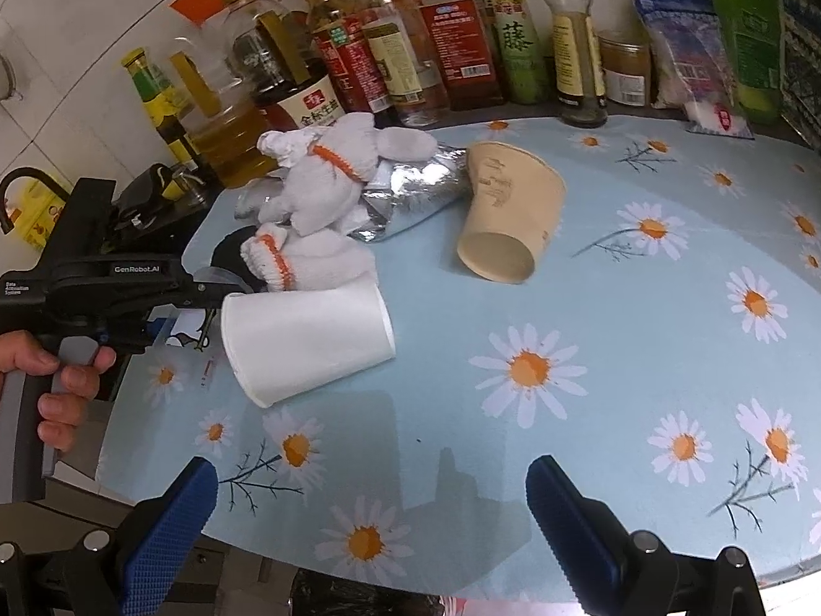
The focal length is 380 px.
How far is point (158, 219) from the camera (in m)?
0.555
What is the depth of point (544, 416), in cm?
18.8
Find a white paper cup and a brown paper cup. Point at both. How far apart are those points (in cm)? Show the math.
White paper cup: at (291, 341), depth ≈ 20.4 cm
Brown paper cup: at (514, 213), depth ≈ 20.3 cm
Difference in the image plane ≈ 15.0 cm
Depth difference = 20.4 - 20.3 = 0.1 cm
Total distance = sqrt(difference in the image plane^2 + depth difference^2) = sqrt(15.0^2 + 0.1^2) = 15.0 cm
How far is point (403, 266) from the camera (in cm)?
27.9
